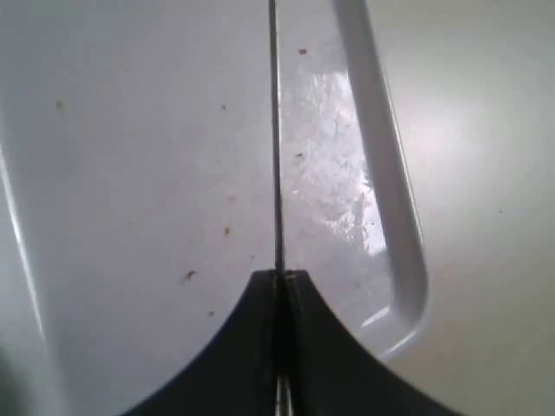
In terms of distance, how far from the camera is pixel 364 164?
0.215m

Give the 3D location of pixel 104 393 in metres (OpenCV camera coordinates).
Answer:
(-0.050, 0.061, 0.127)

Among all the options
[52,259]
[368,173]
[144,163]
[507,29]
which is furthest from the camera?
[507,29]

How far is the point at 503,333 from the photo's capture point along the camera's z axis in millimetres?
282

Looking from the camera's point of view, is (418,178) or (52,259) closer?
(52,259)

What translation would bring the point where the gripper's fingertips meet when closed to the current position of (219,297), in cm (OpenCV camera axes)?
(-2.2, 0.7, 3.4)

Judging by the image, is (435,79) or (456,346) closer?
(456,346)

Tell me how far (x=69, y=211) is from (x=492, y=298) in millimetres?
259

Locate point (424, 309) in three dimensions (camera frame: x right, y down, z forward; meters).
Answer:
(0.079, 0.064, 0.227)

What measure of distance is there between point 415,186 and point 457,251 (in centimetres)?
5.3

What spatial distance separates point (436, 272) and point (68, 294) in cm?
19.3

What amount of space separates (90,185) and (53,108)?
0.025 m

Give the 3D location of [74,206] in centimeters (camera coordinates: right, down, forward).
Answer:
(-6.0, 0.5, 12.7)

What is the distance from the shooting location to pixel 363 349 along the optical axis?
0.256 feet

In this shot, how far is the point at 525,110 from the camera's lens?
1.159ft

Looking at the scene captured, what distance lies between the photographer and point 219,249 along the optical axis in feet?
0.512

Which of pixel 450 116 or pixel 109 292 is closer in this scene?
pixel 109 292

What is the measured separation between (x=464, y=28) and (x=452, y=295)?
187 mm

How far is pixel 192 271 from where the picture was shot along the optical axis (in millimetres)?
148

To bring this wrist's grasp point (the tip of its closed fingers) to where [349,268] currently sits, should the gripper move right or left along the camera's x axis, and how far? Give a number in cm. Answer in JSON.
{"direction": "right", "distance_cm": 3.3}

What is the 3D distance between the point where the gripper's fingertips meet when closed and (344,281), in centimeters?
8.2

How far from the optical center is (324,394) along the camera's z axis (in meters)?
0.063

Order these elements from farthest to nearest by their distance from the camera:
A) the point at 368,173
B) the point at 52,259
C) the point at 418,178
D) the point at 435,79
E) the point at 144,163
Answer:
the point at 435,79, the point at 418,178, the point at 368,173, the point at 144,163, the point at 52,259

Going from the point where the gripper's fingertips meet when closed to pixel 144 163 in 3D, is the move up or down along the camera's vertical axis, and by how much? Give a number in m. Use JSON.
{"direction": "up", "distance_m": 0.040}

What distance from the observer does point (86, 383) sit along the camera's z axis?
124mm

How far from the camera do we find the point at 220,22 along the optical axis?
170 mm

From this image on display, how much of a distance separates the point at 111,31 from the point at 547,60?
0.408 meters
